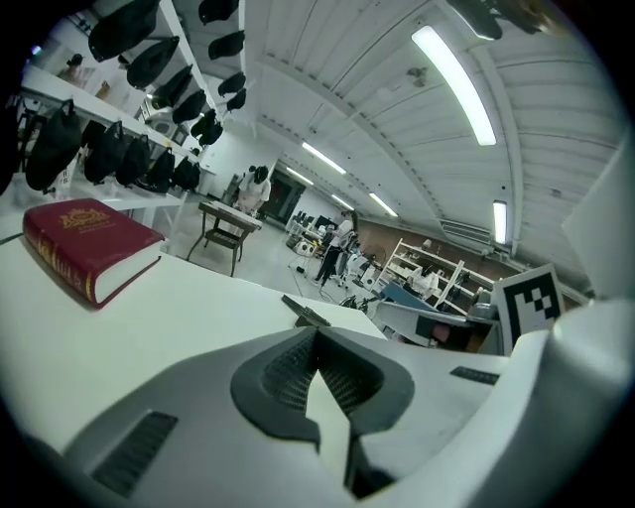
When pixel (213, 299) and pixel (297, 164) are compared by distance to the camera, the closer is pixel (213, 299).
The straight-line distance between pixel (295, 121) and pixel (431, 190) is 3.38 meters.
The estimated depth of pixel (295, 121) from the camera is 2.71 meters.
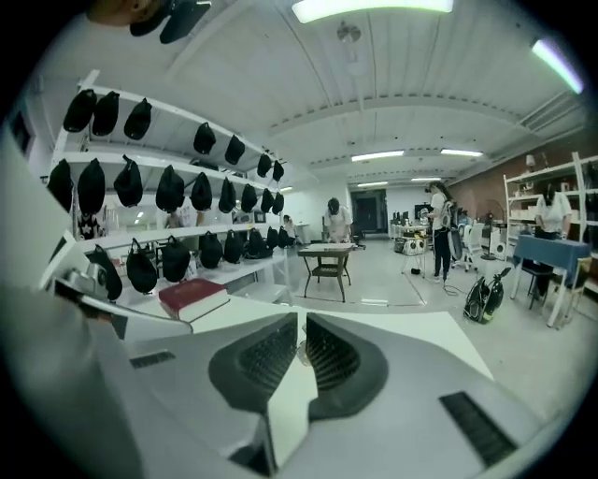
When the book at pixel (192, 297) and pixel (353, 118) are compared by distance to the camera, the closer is the book at pixel (192, 297).
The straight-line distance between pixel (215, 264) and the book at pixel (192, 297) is 0.66 meters.
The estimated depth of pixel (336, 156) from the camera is 3.57 meters.
